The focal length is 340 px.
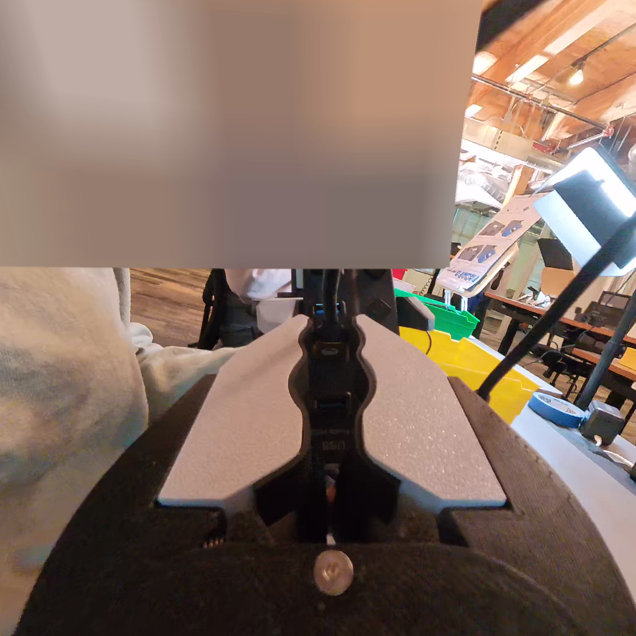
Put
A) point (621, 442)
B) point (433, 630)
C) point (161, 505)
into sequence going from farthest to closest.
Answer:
point (621, 442)
point (161, 505)
point (433, 630)

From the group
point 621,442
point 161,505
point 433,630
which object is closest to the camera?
point 433,630

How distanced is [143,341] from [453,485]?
1.278ft

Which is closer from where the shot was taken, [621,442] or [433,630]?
[433,630]

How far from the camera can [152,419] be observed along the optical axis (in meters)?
0.291

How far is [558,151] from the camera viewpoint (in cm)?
473.9

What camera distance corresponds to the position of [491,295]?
10.312 ft

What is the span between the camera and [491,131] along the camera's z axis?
4509 mm

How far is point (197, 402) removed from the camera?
8.5cm

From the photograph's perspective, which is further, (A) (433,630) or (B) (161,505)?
(B) (161,505)

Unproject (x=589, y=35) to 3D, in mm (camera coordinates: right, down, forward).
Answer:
(2621, -2698, 3341)

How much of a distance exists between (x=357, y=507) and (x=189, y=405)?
0.069m

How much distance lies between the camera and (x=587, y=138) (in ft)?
14.379

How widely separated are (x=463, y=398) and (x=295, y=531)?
0.079 meters

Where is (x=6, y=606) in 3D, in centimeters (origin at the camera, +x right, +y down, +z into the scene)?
(-12.3, 11.5, 13.1)

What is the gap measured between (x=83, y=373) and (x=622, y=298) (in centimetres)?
417.5

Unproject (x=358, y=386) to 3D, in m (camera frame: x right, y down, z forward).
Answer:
(0.013, 0.022, 0.105)

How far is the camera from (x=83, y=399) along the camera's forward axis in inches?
7.48

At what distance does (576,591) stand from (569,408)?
80.8cm

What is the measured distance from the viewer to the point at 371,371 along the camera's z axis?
95 mm

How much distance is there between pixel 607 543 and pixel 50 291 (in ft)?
1.716

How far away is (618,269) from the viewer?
0.707 metres
